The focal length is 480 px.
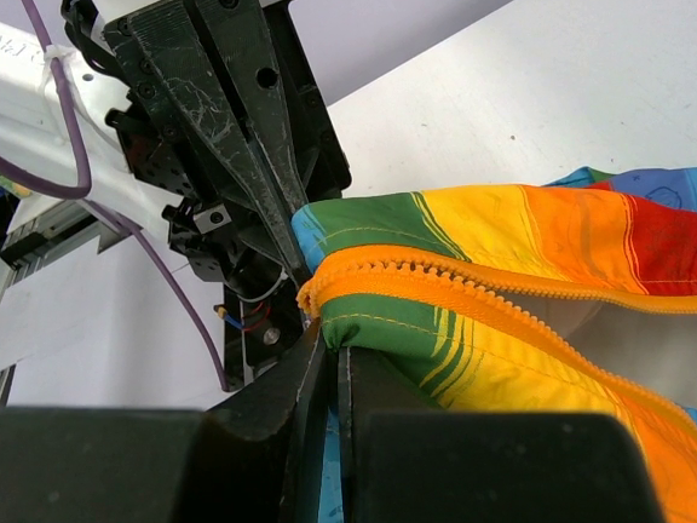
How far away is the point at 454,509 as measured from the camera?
0.029 m

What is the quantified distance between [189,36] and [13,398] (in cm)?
69.6

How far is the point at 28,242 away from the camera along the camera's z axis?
0.925 metres

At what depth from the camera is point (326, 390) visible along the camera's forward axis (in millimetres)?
111

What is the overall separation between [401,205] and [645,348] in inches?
9.75

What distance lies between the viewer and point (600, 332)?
1.111ft

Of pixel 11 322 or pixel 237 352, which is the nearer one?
pixel 237 352

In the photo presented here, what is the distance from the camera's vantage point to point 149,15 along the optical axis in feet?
0.592

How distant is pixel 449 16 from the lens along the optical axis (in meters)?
0.681

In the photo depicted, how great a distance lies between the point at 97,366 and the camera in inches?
24.32

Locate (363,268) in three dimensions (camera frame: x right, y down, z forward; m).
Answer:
(0.004, 0.002, 0.129)

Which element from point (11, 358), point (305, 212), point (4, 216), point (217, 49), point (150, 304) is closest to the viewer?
point (305, 212)

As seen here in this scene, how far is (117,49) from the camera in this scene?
192mm

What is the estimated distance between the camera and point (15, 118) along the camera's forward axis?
0.355m

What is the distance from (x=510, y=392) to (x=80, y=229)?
946 mm

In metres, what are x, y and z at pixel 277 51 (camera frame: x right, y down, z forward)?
(-0.029, -0.087, 0.199)

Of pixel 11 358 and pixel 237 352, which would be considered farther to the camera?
pixel 11 358

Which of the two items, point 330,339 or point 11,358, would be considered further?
point 11,358

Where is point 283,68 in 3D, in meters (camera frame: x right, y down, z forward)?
(-0.027, -0.082, 0.203)

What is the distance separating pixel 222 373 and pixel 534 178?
0.371 m

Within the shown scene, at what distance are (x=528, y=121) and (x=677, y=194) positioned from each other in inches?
8.37

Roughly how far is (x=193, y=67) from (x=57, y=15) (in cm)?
50.3

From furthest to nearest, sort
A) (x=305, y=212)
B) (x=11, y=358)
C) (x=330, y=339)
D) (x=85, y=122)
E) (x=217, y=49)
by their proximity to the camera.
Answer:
(x=11, y=358), (x=85, y=122), (x=217, y=49), (x=305, y=212), (x=330, y=339)
